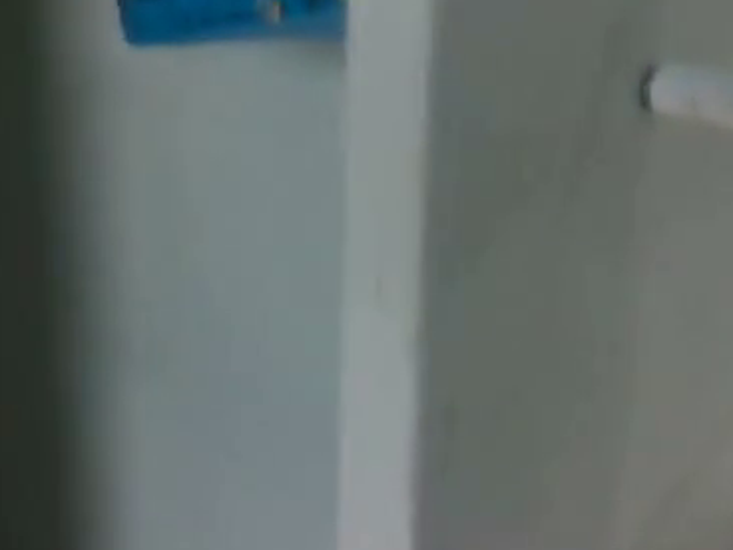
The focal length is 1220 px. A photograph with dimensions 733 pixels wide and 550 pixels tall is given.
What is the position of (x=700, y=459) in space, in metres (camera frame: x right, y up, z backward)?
(0.046, -0.025, -0.168)

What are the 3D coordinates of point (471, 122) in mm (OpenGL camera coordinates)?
(11, 15, -124)

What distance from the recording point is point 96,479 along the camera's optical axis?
0.315 metres

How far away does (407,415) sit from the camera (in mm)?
129

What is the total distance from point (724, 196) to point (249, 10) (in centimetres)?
7.0

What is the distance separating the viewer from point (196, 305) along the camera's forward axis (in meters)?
0.270

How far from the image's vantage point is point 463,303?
12.9cm

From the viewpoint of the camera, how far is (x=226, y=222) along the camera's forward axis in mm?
257

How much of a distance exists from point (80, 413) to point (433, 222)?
212 millimetres

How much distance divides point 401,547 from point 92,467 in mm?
199

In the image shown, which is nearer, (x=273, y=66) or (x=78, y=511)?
(x=273, y=66)

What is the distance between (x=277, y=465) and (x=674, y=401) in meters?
0.117

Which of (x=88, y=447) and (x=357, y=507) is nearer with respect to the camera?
(x=357, y=507)

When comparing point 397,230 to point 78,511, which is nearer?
point 397,230

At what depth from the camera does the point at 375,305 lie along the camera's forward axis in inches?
5.08

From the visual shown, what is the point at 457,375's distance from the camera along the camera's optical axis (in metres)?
0.131

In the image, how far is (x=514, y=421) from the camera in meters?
0.139
